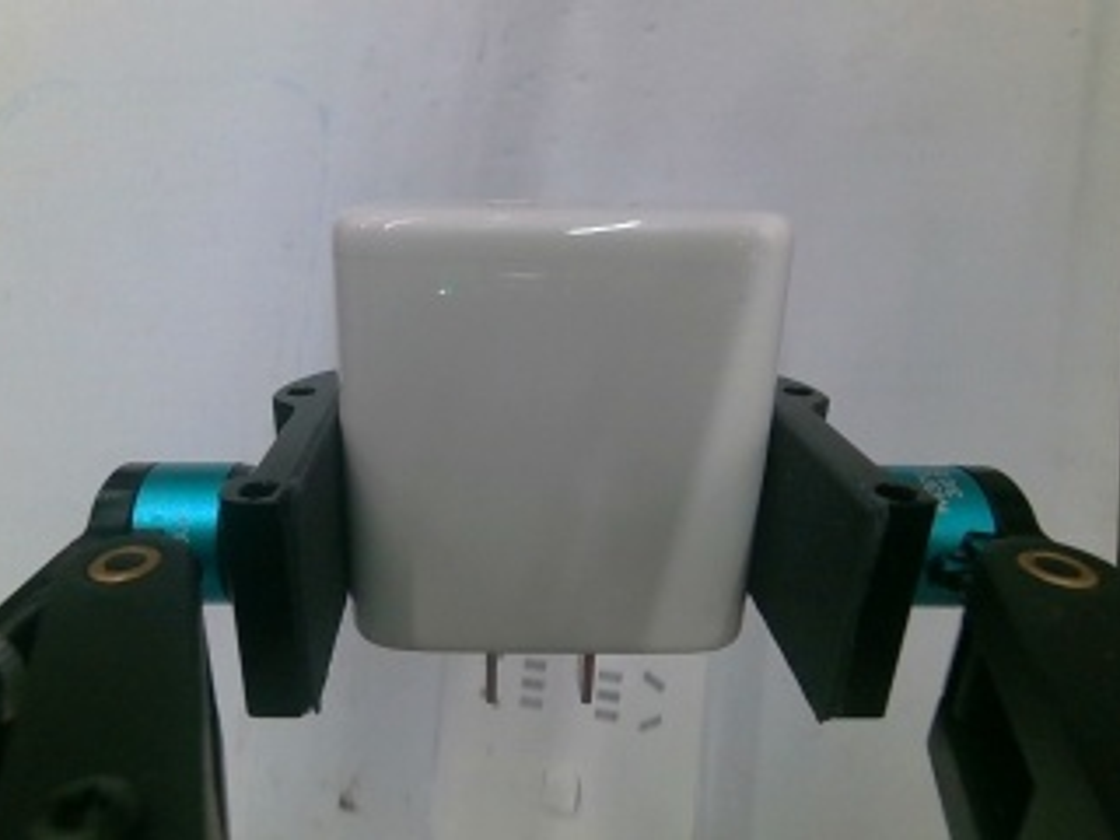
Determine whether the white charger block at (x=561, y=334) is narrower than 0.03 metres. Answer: No
